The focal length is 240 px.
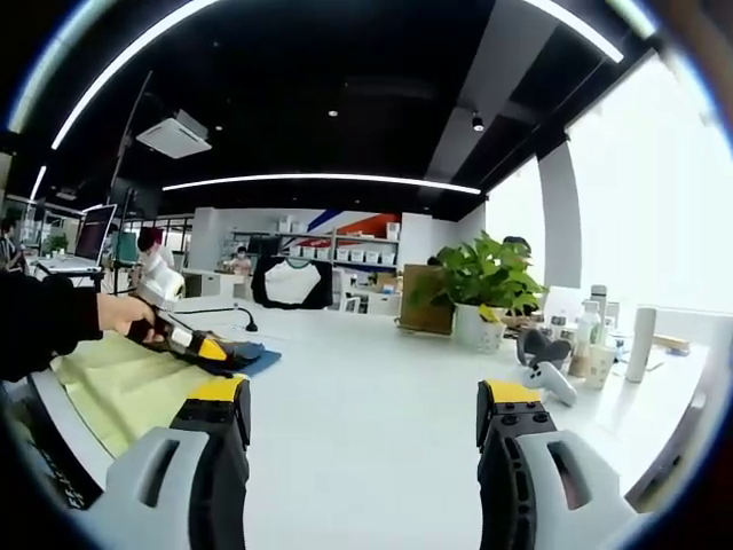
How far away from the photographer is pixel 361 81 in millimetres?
2018

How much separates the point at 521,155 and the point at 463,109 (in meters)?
1.21

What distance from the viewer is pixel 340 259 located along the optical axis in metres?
5.31

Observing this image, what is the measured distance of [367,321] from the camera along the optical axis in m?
1.01

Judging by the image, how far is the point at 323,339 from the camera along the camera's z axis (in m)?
0.66

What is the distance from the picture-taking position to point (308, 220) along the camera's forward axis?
5.67 m

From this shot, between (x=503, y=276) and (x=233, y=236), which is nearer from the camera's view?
(x=503, y=276)

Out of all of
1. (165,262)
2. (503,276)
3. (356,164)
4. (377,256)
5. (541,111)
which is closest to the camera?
(165,262)

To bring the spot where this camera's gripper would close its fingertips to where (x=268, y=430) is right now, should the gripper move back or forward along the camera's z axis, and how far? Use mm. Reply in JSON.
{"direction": "forward", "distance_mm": 90}

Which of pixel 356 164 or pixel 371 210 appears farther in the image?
pixel 371 210

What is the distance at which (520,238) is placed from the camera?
1.18m

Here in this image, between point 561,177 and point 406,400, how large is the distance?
2.82 m

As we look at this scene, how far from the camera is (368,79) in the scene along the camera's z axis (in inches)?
77.66

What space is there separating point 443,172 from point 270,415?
162.19 inches

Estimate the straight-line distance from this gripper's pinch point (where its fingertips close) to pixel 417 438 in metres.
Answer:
0.18

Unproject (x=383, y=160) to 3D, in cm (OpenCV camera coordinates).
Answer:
(33.3, -196.8, 387.4)

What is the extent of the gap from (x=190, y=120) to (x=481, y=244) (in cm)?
348.4

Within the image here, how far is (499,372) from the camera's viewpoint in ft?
1.44

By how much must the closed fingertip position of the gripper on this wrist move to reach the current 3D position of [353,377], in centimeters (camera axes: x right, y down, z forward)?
(-3.1, 13.2, 28.3)

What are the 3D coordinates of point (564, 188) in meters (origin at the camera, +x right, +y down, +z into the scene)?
(2.114, -0.906, 1.776)

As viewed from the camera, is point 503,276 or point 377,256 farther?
point 377,256

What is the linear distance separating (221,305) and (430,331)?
0.89 metres

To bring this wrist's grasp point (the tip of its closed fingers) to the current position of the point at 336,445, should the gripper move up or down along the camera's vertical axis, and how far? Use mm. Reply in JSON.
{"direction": "down", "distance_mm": 129}

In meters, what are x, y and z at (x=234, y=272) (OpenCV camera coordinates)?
(-2.501, -0.041, 4.196)

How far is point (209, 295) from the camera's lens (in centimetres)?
317.2

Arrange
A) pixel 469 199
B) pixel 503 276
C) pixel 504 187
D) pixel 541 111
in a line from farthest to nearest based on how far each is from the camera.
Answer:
1. pixel 469 199
2. pixel 504 187
3. pixel 541 111
4. pixel 503 276

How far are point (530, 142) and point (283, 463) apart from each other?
11.397 ft
